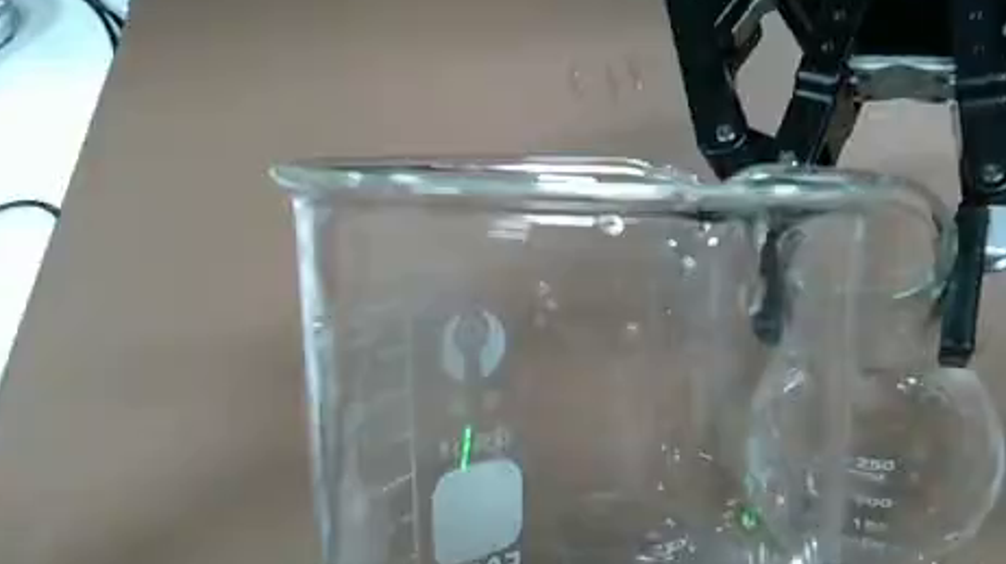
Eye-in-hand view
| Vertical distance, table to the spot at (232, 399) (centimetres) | 0 |
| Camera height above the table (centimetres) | 34 |
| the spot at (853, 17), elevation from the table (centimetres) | 20 |
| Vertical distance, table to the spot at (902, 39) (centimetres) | 19 |
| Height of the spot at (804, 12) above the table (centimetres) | 20 |
